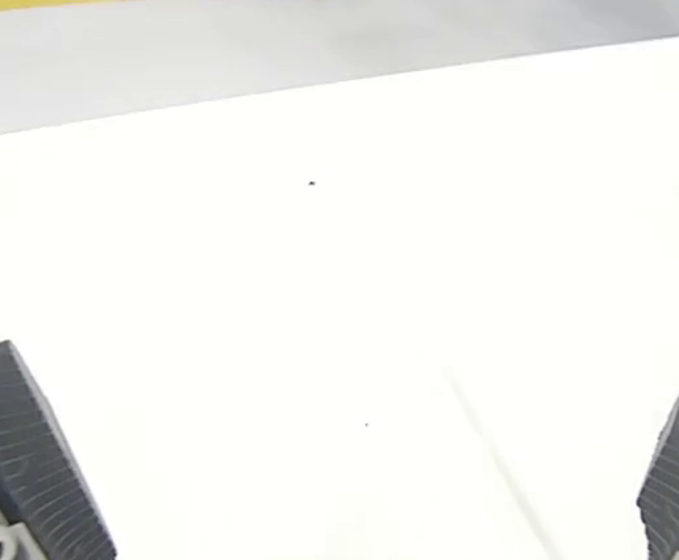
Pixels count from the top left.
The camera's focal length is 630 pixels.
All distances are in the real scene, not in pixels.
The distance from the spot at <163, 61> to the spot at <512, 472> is 171.6 cm.
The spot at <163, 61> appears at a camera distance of 177.0 cm.
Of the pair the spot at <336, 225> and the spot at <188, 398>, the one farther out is the spot at <336, 225>.
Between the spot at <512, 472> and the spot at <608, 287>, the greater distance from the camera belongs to the spot at <608, 287>.
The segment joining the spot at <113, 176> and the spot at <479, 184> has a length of 22.7 cm.
